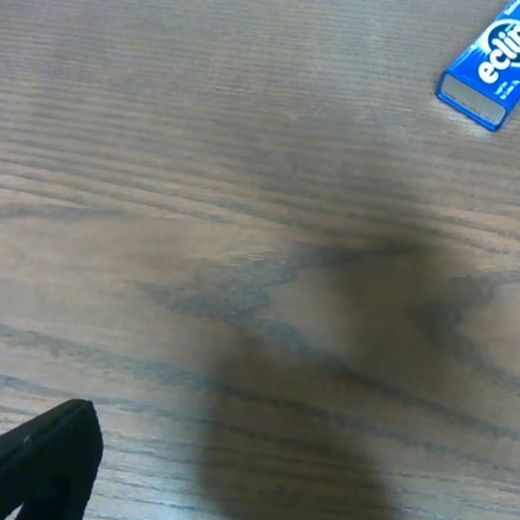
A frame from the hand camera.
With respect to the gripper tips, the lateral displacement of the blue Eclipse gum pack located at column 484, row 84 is 8.3 centimetres to the right.
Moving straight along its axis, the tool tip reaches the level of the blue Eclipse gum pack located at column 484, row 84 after 17.0 centimetres.
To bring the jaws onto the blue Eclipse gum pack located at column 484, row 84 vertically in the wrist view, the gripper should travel 5.0 centimetres up.
